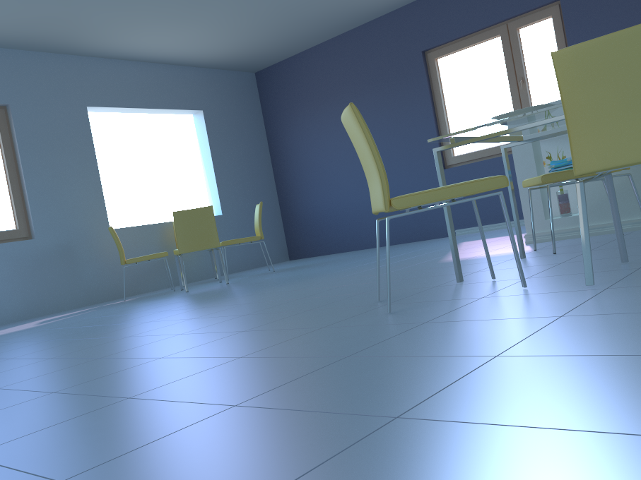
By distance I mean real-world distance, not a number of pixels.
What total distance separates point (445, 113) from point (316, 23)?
5.53ft

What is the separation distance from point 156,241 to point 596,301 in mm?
5754

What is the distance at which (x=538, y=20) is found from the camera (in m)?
5.78

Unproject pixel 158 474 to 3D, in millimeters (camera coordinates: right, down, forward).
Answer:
(-235, 342, 914)

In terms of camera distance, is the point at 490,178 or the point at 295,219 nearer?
the point at 490,178

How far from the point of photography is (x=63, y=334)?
137 inches

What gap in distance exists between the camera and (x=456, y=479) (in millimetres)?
709

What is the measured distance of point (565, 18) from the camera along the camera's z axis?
220 inches

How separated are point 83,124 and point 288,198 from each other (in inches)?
107

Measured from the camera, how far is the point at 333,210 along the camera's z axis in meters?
7.64

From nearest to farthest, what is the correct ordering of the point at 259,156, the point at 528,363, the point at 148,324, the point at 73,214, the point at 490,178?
1. the point at 528,363
2. the point at 490,178
3. the point at 148,324
4. the point at 73,214
5. the point at 259,156

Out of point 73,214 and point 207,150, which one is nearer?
point 73,214

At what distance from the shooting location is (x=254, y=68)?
799 cm

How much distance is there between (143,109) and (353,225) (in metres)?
2.71

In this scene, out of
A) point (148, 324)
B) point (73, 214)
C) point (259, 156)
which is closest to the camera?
point (148, 324)

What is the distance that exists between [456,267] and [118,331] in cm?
169

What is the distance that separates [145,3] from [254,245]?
3.27 meters

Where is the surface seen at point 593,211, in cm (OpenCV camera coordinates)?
(154, -16, 352)

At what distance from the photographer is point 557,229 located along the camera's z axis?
12.0 feet

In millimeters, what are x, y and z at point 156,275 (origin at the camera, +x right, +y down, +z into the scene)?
(-1754, 382, 6742)

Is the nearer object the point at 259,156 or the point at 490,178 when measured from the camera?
the point at 490,178

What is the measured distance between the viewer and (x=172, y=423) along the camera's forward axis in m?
1.19

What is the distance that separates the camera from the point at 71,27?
5.66 m
